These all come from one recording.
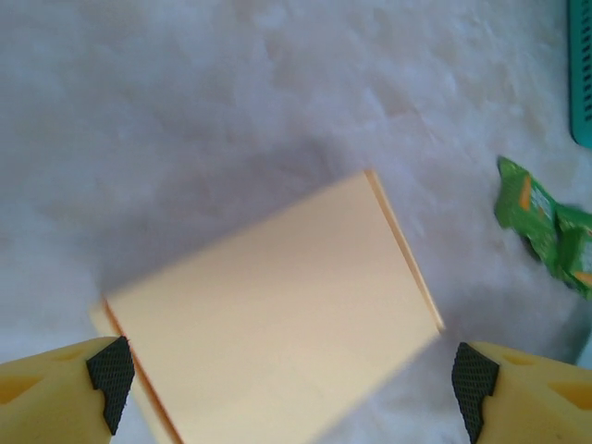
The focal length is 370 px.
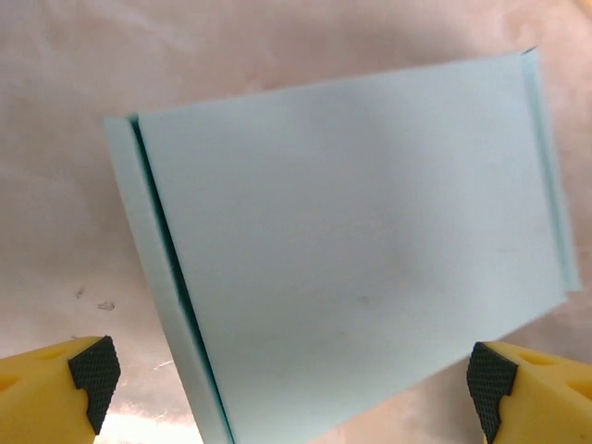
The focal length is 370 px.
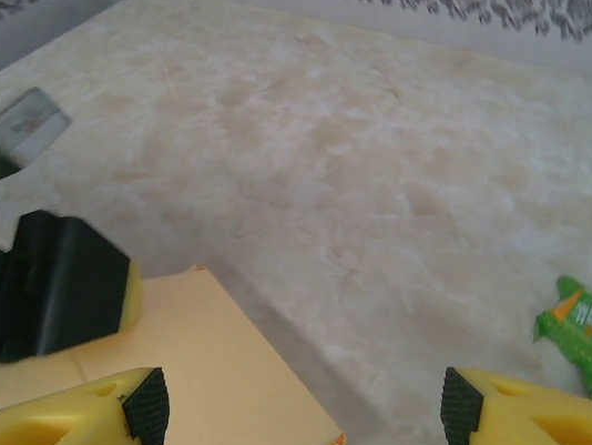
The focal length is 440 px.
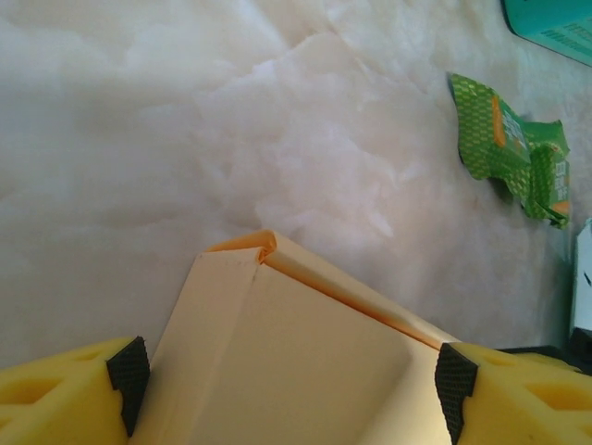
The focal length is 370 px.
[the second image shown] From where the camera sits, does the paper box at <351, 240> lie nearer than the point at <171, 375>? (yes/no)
yes
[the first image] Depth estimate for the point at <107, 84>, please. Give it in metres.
0.191 m
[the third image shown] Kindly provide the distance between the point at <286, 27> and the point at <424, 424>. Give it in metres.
0.519 m
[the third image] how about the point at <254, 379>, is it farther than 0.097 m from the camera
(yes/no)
yes
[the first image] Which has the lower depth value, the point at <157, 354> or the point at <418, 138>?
the point at <157, 354>
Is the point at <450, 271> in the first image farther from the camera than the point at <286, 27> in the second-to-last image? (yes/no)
no
